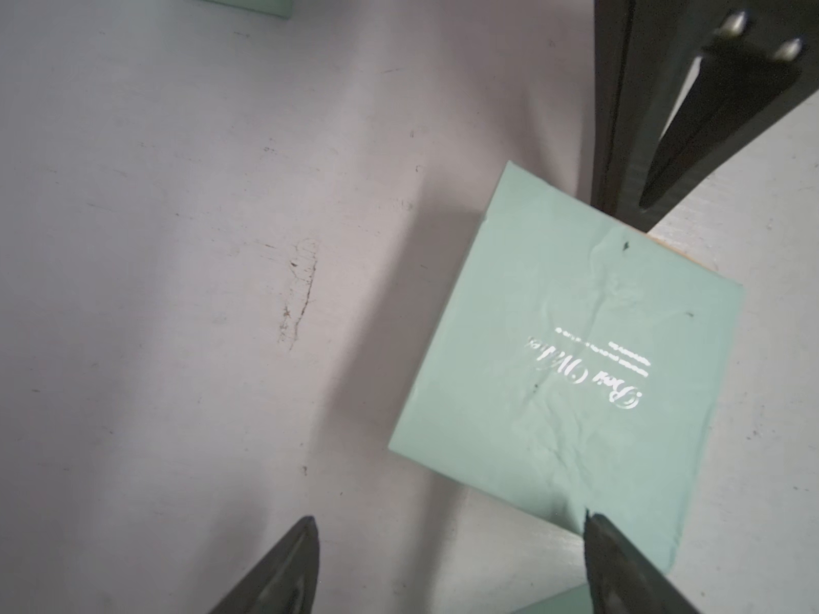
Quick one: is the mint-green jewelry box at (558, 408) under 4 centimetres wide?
Nope.
